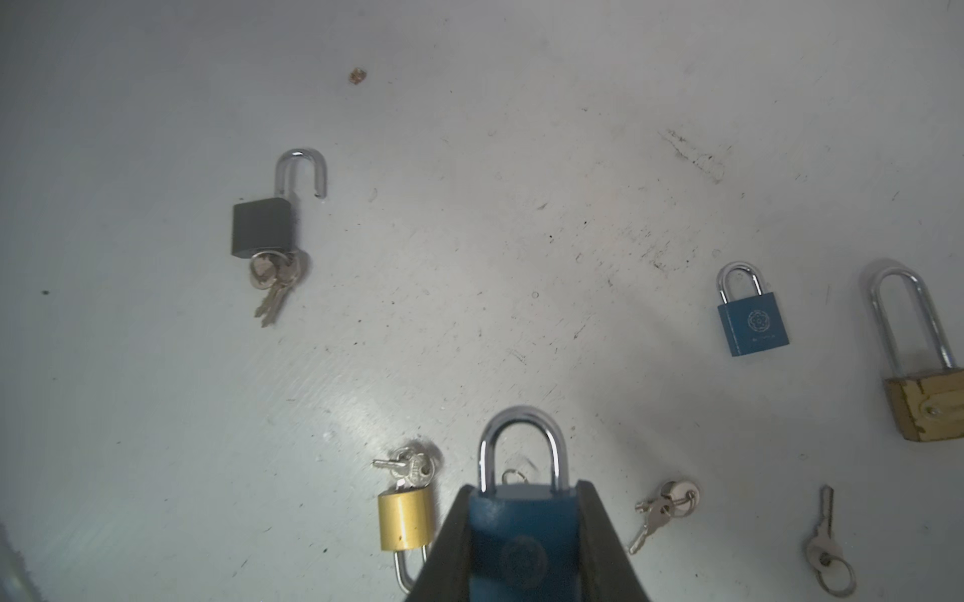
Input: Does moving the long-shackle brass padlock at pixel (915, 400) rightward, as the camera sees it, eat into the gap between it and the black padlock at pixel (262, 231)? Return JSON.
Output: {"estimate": "no"}
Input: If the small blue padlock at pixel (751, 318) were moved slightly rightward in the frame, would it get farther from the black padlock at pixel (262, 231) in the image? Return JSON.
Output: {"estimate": "yes"}
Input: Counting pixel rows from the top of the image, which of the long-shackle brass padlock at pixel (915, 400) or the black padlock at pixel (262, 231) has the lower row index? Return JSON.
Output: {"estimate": "the black padlock"}
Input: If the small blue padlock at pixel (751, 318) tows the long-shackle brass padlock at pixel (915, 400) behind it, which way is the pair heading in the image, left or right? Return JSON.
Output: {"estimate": "left"}
